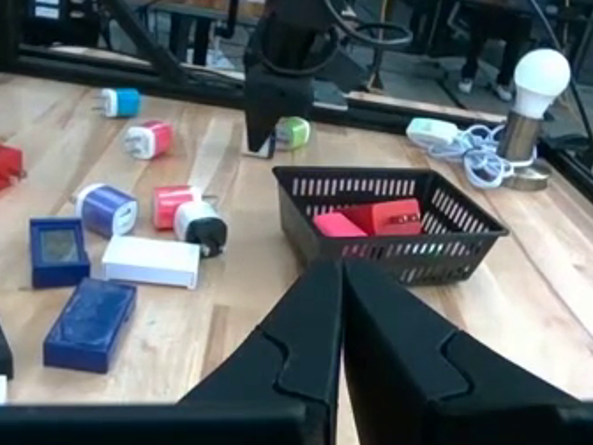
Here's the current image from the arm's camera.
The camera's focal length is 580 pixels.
> Which side of the white rectangle at (152, 262) are the jaws on in the picture, left or right?
Right
> right or left: where does the blue clock at (59, 256) have to go to get to the white rectangle at (152, 262)?
Right
> Say the robot moves its gripper 20 cm forward in the direction it's pointing. Would the fingertips end up short of where they'd be level with the blue clock at (59, 256)?
Yes
